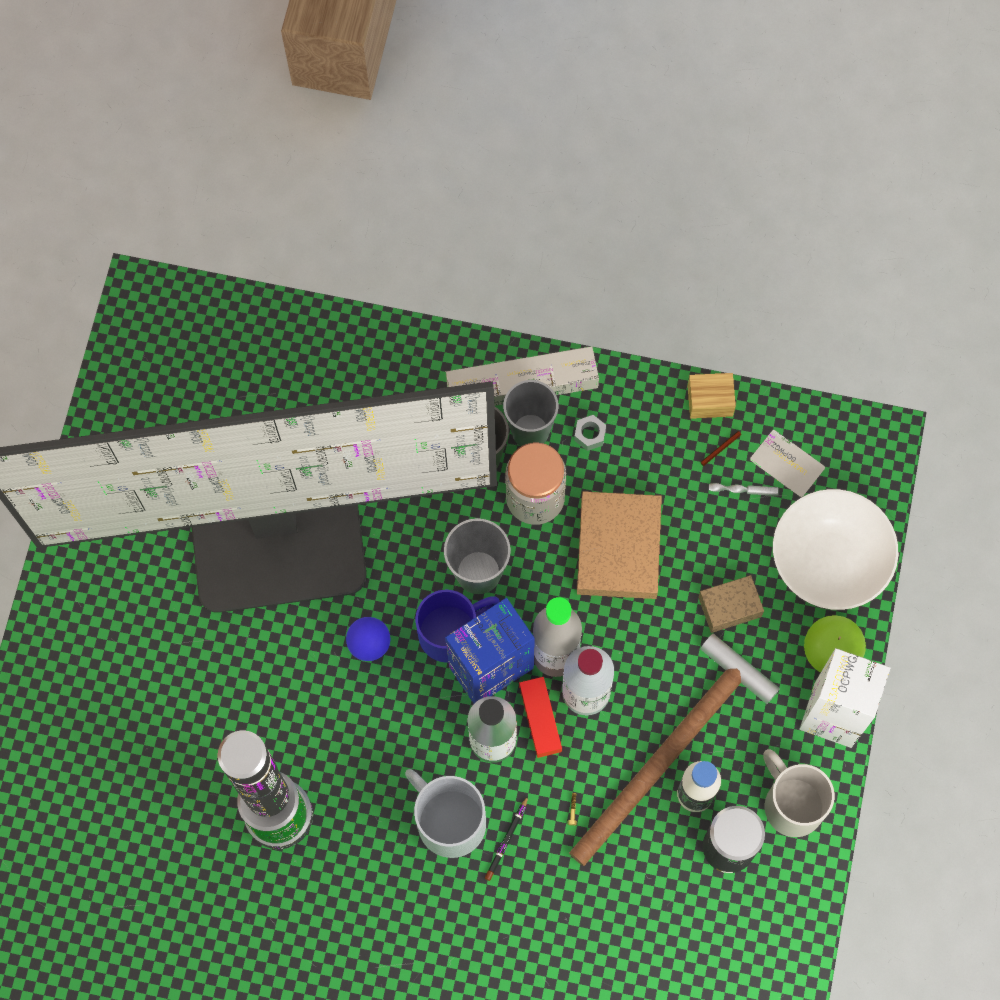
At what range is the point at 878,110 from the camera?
3995mm

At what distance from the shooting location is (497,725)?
8.704 ft

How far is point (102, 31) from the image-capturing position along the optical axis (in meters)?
4.06

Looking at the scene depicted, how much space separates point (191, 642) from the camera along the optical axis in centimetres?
284.6

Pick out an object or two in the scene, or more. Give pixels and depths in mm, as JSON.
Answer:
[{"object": "box", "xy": [845, 698], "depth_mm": 2619}]

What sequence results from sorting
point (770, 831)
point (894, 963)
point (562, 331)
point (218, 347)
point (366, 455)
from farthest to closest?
point (562, 331)
point (894, 963)
point (218, 347)
point (770, 831)
point (366, 455)

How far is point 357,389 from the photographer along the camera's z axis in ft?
9.67

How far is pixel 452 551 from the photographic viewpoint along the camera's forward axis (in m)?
2.81

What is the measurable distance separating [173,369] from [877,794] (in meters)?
1.42

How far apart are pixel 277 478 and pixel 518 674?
1.388ft

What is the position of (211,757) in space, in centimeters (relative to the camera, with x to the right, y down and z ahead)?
(-36.8, 32.8, 280.1)

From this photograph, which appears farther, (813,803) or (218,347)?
(218,347)

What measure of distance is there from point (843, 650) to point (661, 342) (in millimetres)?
1205

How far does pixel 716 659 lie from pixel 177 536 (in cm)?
72.2

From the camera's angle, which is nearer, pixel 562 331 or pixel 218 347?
pixel 218 347

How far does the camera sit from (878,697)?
8.592 ft

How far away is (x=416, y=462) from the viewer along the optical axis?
263.8 centimetres

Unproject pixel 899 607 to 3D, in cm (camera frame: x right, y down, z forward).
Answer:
(67.6, 18.2, 371.9)
